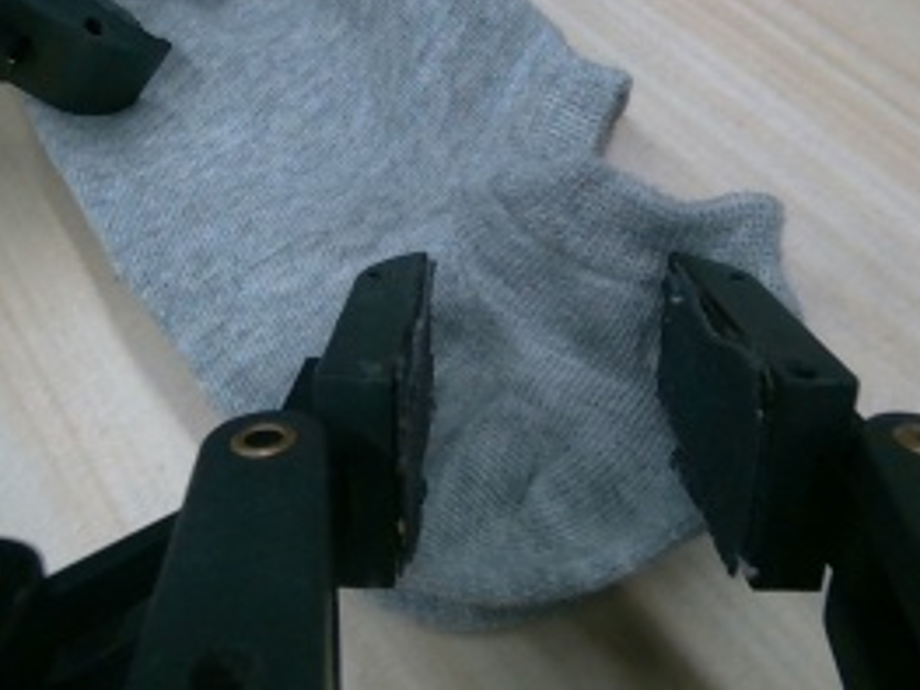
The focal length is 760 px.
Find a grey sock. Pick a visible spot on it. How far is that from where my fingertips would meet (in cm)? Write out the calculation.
Where the fingertips would meet: at (541, 313), depth ≈ 11.2 cm
Grey sock: at (372, 117), depth ≈ 12.0 cm
Ahead = object depth − fingertip depth = 12.0 − 11.2 = 0.8 cm
Right of the fingertips ≈ -2.6 cm
Down from the fingertips ≈ -3.0 cm
Straight-line distance = √(ahead² + right² + down²) = √(0.8² + (-2.6)² + (-3.0)²) = 4.0 cm
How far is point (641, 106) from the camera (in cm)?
14.0
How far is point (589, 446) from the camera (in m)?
0.09
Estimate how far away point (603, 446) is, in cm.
9.1
